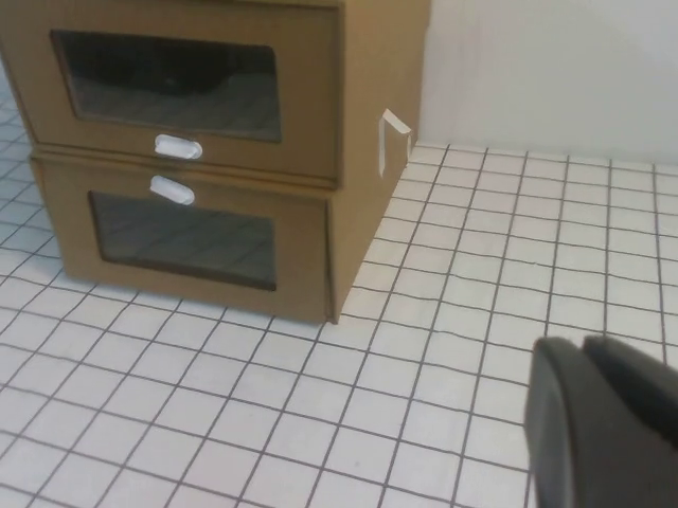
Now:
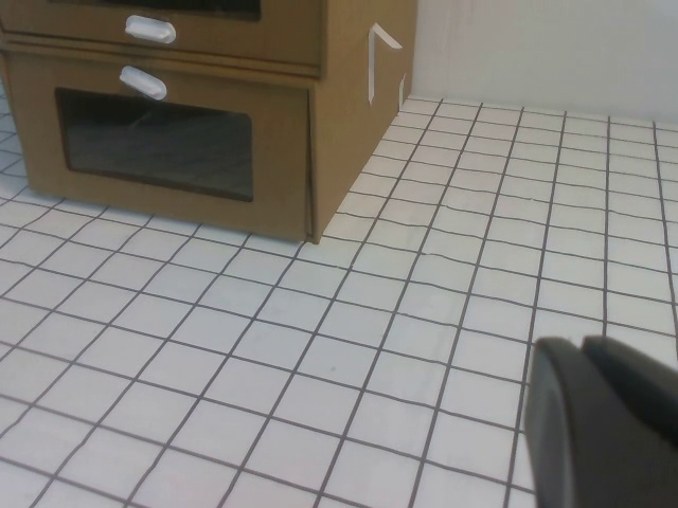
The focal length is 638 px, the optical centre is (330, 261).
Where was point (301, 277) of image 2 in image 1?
[323, 363]
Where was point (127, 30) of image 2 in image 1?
[157, 149]
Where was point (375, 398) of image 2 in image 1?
[397, 494]
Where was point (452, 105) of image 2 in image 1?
[459, 152]
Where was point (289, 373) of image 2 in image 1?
[318, 469]
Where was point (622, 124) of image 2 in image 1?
[623, 169]
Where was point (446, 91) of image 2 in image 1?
[451, 138]
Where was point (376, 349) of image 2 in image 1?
[395, 440]
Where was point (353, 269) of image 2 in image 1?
[371, 351]
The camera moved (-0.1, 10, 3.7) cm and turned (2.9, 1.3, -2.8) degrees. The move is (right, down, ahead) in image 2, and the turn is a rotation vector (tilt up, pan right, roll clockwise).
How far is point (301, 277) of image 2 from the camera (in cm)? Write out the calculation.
In image 1: (323, 363)
Lens distortion: small
Without the rotation = (323, 363) rotated by (-2.9, -1.3, 2.8) degrees = (303, 396)
Parallax in y = 396 − 277 = 119 px
Pixels from centre = 396 − 261 = 135 px
Depth = (focal length × move down − pixels from centre × move ahead) ÷ parallax = (638 × 10 − 135 × 3.7) ÷ 119 = (6380 − 499.5) ÷ 119 = 5880.5 ÷ 119 = 49.4 cm
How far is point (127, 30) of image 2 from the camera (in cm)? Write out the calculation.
In image 1: (157, 149)
Lens distortion: small
Without the rotation = (157, 149) rotated by (-2.9, -1.3, 2.8) degrees = (148, 173)
Parallax in y = 173 − 30 = 143 px
Pixels from centre = 173 − 261 = -88 px
Depth = (focal length × move down − pixels from centre × move ahead) ÷ parallax = (638 × 10 − (-88) × 3.7) ÷ 143 = (6380 − (-325.6)) ÷ 143 = 6705.6 ÷ 143 = 46.9 cm
